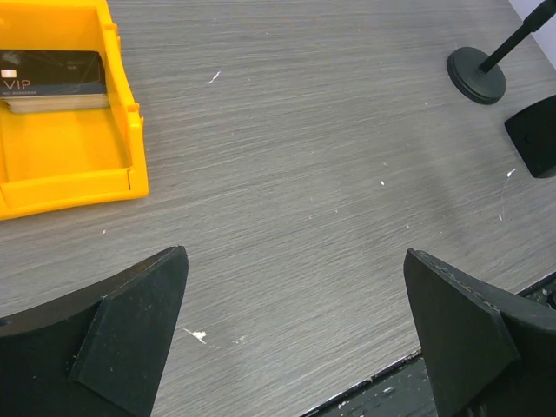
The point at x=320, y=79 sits 19.7 inches from the camera.
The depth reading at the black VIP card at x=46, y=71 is 14.3 inches.
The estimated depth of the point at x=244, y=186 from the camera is 16.0 inches.
